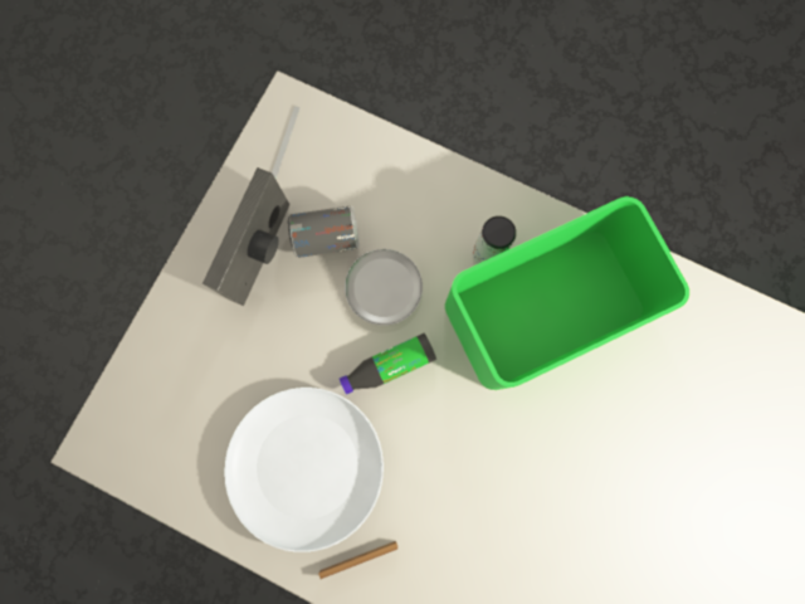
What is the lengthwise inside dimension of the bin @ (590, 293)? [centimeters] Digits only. 30.0
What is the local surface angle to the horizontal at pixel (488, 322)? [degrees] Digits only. 0
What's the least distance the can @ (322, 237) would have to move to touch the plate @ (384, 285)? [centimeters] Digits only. 1.5
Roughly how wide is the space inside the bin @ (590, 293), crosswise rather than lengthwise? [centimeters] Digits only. 16.9
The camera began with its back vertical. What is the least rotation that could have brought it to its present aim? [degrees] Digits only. 80
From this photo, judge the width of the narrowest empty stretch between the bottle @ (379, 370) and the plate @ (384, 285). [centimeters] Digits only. 3.7
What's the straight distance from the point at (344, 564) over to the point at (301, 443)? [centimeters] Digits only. 19.8
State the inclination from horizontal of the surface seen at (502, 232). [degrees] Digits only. 0
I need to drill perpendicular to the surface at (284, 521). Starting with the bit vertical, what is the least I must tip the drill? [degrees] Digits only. 17
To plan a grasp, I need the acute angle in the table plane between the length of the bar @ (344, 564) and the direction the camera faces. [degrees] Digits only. 71
